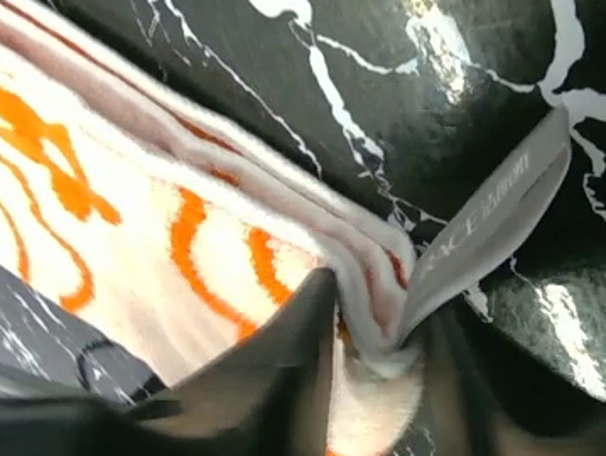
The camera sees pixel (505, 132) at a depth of 11.0 centimeters.
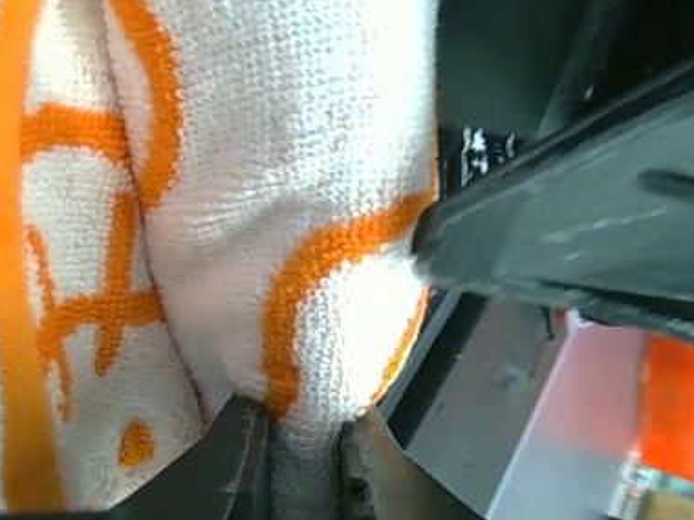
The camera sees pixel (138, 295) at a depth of 12.5 centimeters.
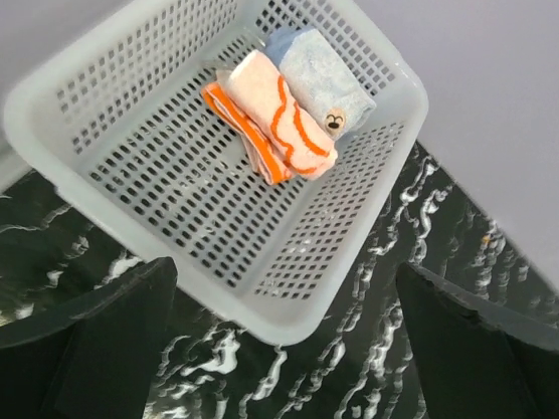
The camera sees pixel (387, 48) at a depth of 44.1 centimeters.
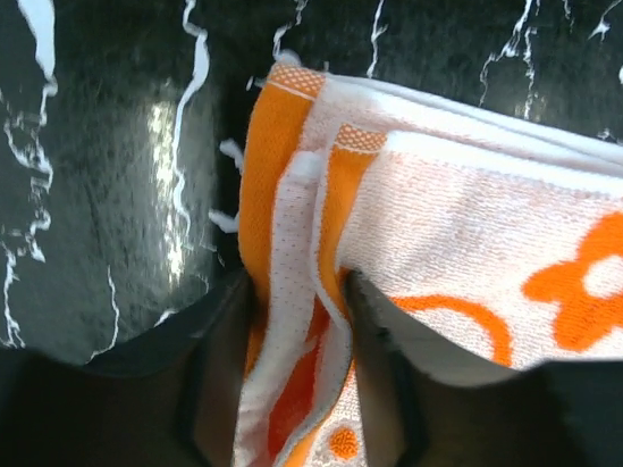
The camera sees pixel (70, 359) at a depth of 15.9 centimeters.
